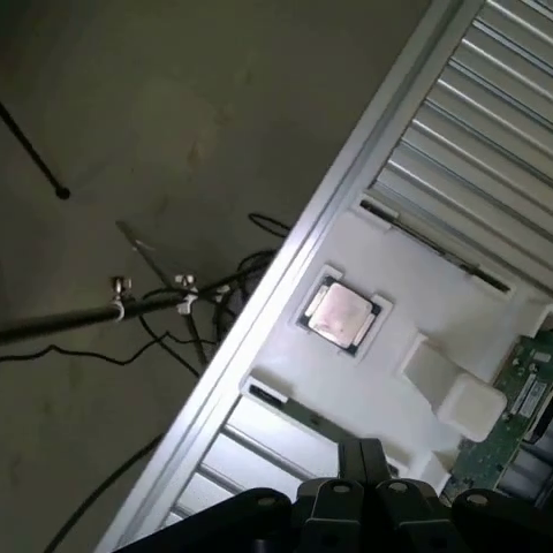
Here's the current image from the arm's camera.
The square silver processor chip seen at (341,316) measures 2 in across.
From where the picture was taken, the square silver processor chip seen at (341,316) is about 14 in away.
